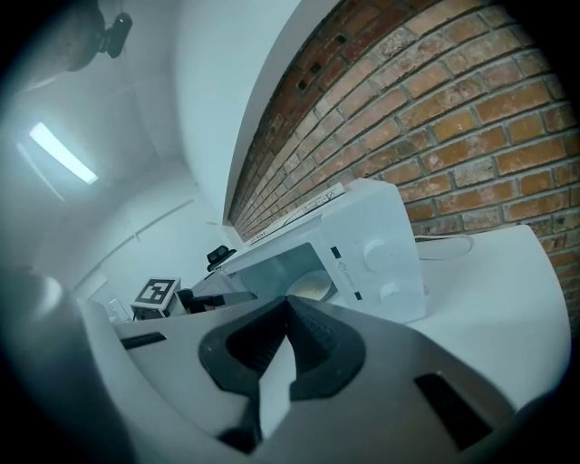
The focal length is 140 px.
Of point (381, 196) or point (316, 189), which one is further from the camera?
point (316, 189)

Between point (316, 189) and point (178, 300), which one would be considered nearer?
point (178, 300)

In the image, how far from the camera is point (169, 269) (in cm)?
182.6

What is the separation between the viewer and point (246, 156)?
73.8 centimetres

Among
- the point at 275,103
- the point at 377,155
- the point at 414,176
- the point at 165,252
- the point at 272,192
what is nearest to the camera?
the point at 414,176

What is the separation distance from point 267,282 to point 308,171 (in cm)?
47.4

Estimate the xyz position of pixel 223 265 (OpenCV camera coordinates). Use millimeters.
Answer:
(-187, 99, 352)

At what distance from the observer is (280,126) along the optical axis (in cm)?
50.2

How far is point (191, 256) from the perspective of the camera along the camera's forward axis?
2.046 metres

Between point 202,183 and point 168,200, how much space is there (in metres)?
0.944

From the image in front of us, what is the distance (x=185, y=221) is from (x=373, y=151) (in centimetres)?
272.1

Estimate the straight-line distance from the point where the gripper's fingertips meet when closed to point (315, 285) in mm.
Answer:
314

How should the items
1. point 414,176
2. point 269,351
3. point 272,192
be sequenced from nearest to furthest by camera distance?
point 269,351 → point 414,176 → point 272,192

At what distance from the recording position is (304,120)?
1.376 ft

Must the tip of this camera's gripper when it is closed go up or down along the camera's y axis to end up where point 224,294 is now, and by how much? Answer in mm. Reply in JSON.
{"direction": "down", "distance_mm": 53}

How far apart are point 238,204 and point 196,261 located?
1.480m

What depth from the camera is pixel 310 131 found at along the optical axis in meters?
0.430

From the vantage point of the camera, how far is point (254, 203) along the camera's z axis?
1.118m

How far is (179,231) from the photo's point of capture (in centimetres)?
200.1

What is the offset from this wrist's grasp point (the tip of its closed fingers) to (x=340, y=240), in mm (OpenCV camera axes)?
(72, -40, 66)

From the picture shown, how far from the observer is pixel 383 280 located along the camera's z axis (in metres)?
0.165

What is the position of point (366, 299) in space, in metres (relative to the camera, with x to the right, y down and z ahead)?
(0.125, 0.114, 0.195)

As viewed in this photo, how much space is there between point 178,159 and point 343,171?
3.145 m

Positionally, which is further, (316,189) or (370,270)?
(316,189)

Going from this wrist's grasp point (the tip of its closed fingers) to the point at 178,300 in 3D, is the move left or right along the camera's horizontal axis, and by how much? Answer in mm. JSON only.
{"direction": "left", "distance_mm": 153}

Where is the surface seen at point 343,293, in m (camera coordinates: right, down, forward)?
(0.101, 0.120, 0.239)

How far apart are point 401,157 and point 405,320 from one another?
1.241 ft
